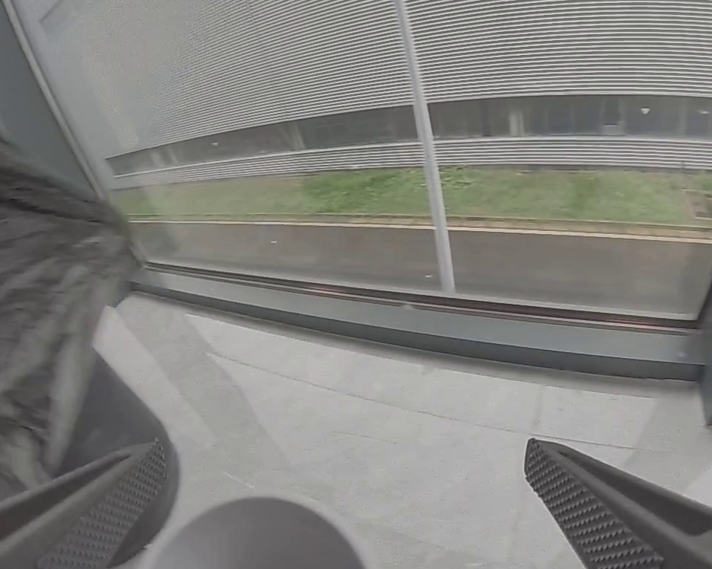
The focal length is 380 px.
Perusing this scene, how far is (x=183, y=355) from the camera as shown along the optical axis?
2.706 feet

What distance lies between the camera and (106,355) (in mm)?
897

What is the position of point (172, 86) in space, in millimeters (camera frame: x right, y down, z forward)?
(-339, -362, 611)

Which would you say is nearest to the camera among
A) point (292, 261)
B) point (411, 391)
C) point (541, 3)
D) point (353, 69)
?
point (541, 3)

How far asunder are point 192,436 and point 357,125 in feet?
2.00

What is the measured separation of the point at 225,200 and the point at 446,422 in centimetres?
59.1

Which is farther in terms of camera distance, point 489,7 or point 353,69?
point 353,69

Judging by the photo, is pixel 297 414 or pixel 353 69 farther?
pixel 297 414

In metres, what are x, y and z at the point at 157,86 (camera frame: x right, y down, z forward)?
(-0.379, -0.374, 0.624)

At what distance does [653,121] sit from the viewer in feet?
1.19

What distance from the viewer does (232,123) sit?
617mm

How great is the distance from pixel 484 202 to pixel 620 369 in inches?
13.30

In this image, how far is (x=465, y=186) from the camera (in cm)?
53.2

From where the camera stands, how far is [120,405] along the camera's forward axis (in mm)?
475

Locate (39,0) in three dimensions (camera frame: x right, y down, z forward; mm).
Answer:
(-731, -646, 577)

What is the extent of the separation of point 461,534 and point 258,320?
59.9 centimetres

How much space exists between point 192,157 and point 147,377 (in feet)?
1.64

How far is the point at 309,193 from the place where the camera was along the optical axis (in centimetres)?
65.8

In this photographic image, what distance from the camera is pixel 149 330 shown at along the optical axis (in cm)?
92.7

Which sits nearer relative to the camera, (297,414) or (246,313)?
(297,414)

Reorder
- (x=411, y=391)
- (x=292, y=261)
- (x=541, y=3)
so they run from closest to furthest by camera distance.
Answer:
(x=541, y=3)
(x=411, y=391)
(x=292, y=261)

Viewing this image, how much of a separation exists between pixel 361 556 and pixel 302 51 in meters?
0.58

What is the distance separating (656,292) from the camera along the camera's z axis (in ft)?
1.66
